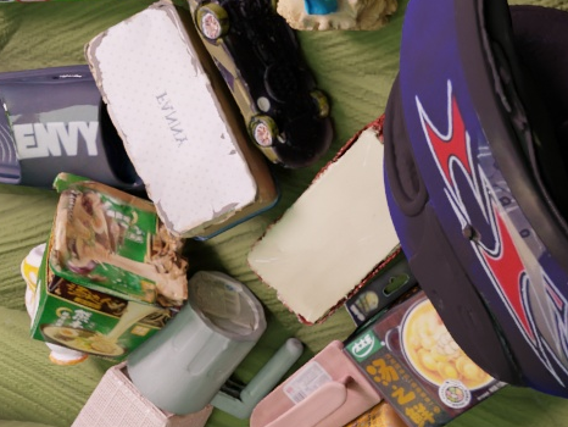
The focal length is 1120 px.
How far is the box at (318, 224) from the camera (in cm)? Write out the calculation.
Edges: (247, 263), (382, 128)
Physical size ~ 14.7 cm
Apparent size = sqrt((382 - 247)**2 + (263 - 128)**2) = 191 px
Distance = focal length * physical size / apparent size = 1120 * 14.7 / 191 = 86.2 cm
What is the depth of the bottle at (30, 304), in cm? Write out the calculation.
Edges: (30, 249), (73, 365)
Physical size ~ 11.2 cm
Apparent size = sqrt((73 - 30)**2 + (365 - 249)**2) = 124 px
Distance = focal length * physical size / apparent size = 1120 * 11.2 / 124 = 101.2 cm
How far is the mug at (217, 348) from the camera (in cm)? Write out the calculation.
Edges: (252, 291), (155, 406)
Physical size ~ 13.1 cm
Apparent size = sqrt((252 - 155)**2 + (406 - 291)**2) = 150 px
Distance = focal length * physical size / apparent size = 1120 * 13.1 / 150 = 97.8 cm
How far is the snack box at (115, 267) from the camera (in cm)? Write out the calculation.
Edges: (71, 174), (71, 363)
Physical size ~ 15.7 cm
Apparent size = 363 - 174 = 189 px
Distance = focal length * physical size / apparent size = 1120 * 15.7 / 189 = 93.0 cm
